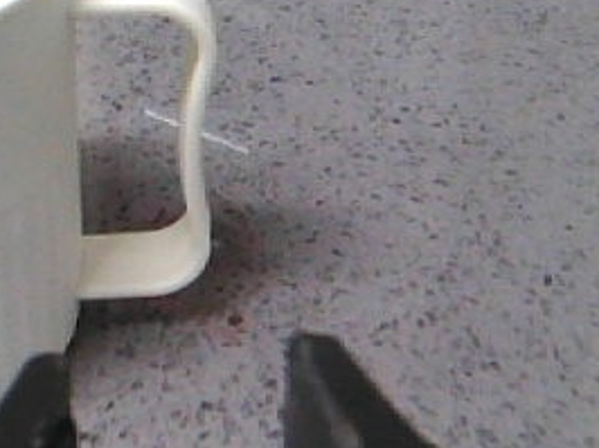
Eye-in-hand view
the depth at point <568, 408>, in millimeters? Looks like 243 mm.
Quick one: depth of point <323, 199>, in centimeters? It's 28.7 cm away.
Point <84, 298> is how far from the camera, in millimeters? The camera is 239 mm from point <84, 298>.
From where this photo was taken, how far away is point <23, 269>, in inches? 8.1 in, roughly.
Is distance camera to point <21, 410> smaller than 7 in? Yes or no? yes
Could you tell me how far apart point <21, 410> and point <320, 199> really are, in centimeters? approx 19.3 cm
